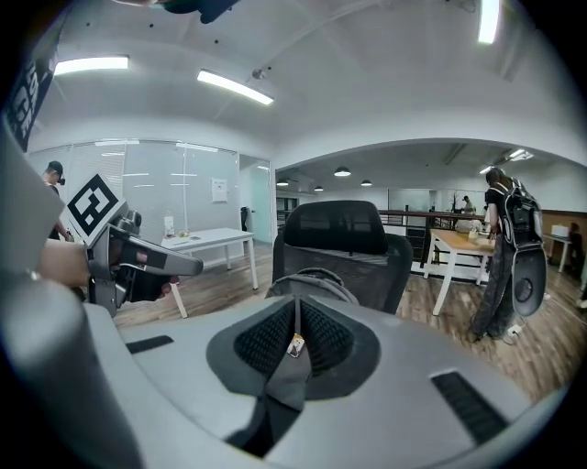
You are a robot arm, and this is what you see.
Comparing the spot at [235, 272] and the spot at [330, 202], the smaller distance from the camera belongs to the spot at [330, 202].
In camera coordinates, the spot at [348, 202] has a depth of 0.4 metres.
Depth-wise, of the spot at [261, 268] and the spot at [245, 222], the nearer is the spot at [261, 268].
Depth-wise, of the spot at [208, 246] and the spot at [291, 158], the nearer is the spot at [208, 246].
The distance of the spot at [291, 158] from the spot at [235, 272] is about 2.9 metres.
